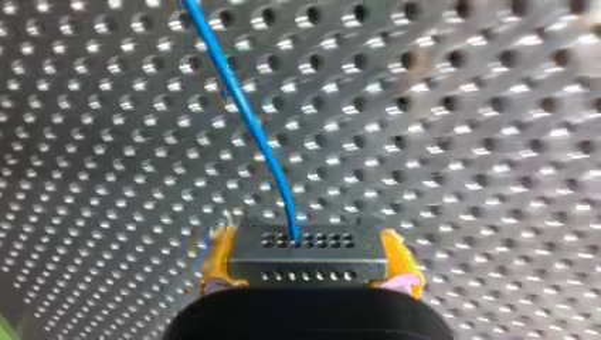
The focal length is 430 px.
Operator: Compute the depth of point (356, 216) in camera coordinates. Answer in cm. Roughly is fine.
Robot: 24
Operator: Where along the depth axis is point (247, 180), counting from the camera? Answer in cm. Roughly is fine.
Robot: 24
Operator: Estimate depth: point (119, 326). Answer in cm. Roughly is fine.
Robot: 37
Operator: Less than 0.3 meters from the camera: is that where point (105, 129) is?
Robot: Yes.
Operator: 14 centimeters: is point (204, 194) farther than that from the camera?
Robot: Yes.
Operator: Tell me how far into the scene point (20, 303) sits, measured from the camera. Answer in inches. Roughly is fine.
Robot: 15
